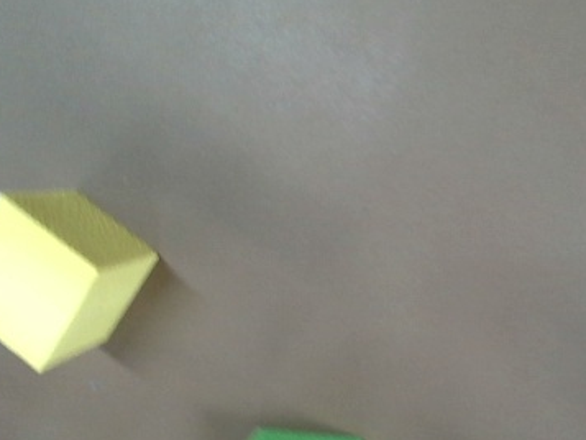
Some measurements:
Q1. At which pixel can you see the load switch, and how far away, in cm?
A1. not visible

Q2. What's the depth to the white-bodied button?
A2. not in view

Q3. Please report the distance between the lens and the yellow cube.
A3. 31.4 cm

